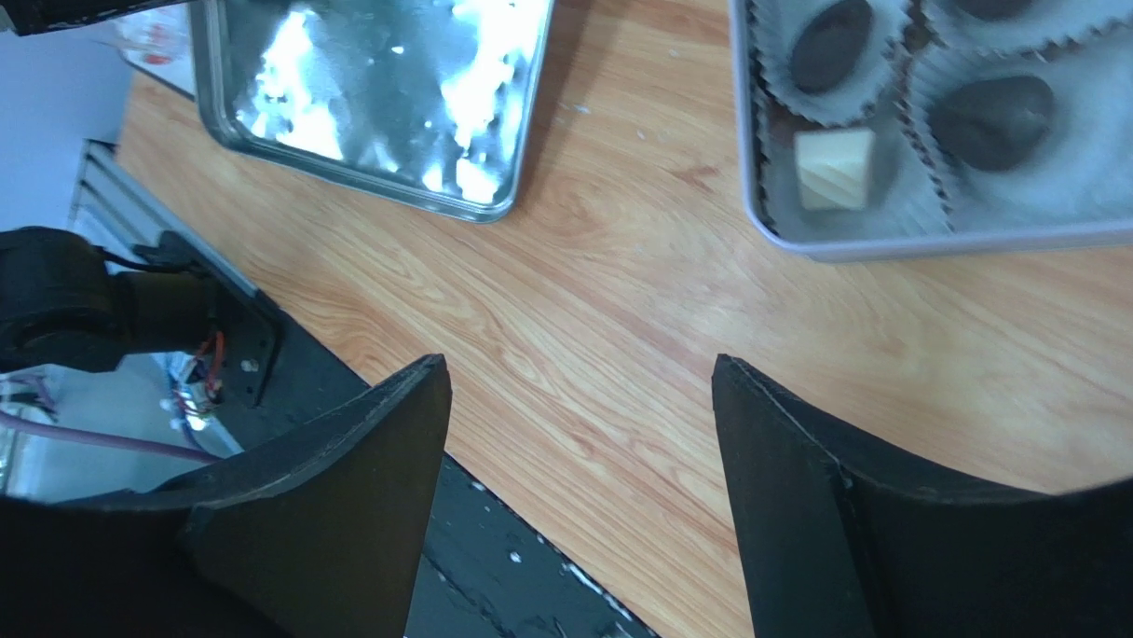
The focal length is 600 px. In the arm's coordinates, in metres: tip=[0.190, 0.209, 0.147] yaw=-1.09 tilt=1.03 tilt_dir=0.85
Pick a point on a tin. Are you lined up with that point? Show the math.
Tin: at (889, 246)
Spot straight below the gripper: (741, 350)
Error right in the picture ~ 0.065 m
Error up in the picture ~ 0.035 m
Picture right, in the arm's axes = (cos(yaw), sin(yaw)) = (cos(-1.09), sin(-1.09)) = (0.462, -0.887)
Picture up, in the arm's axes = (-sin(yaw), cos(yaw)) = (0.887, 0.462)
Move = error right * picture right + error up * picture up = 0.065 * (0.462, -0.887) + 0.035 * (0.887, 0.462) = (0.061, -0.041) m
New position = tip + move = (0.190, 0.209) + (0.061, -0.041) = (0.251, 0.168) m
Length of the move = sqrt(0.061**2 + (-0.041)**2) = 0.073 m
Lined up (within 0.02 m)? 0.073 >= 0.02, so no
